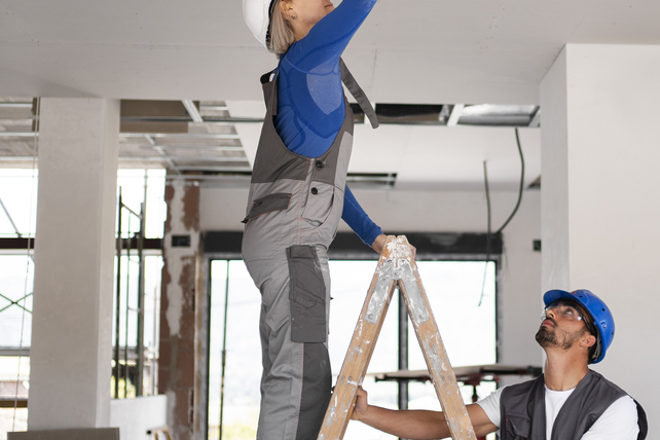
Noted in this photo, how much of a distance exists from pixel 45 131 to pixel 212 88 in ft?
3.12

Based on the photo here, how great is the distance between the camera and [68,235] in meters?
5.12

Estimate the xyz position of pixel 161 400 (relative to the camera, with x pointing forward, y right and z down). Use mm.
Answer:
(8221, -1408, 1529)

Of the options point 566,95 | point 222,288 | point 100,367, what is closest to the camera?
point 566,95

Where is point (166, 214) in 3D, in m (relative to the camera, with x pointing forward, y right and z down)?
(8.88, -1.48, -0.05)

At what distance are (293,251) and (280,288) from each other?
89mm

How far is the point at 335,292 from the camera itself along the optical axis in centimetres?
901

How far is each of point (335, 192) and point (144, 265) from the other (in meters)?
6.24

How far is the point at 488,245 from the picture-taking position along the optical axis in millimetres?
8789

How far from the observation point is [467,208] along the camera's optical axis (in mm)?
8885

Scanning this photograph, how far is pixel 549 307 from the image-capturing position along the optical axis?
9.72 ft

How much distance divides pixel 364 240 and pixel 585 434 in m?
0.81

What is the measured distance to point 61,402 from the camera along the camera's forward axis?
5.02m

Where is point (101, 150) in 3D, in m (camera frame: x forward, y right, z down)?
(5.19, -1.20, -0.37)

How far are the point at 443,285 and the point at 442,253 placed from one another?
14.1 inches

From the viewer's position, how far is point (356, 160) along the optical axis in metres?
7.73

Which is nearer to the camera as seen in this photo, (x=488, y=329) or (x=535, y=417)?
(x=535, y=417)

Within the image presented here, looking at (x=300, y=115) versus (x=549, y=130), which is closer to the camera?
(x=300, y=115)

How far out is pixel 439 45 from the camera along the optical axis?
431 centimetres

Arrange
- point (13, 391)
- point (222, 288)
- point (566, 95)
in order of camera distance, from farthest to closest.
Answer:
point (13, 391), point (222, 288), point (566, 95)

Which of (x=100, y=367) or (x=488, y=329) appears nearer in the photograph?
(x=100, y=367)

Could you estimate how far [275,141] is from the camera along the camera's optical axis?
2.24 m

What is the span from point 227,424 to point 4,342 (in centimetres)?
323
